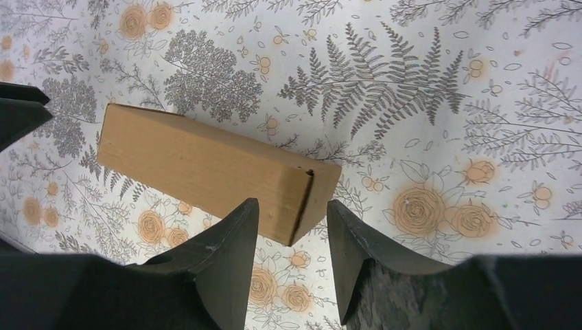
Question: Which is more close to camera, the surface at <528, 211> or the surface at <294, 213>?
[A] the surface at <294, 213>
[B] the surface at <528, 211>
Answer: [A]

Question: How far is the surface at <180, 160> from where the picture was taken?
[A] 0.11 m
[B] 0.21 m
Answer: [B]

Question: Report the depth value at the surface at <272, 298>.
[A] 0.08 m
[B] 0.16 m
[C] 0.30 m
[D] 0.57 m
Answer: [C]

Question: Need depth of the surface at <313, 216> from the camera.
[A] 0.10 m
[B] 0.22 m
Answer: [B]

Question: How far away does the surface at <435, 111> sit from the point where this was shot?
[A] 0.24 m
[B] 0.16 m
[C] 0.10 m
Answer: [A]

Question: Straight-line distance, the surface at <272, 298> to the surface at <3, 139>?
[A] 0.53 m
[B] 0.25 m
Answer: [B]

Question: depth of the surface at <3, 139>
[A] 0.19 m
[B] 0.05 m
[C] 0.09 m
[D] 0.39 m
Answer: [A]

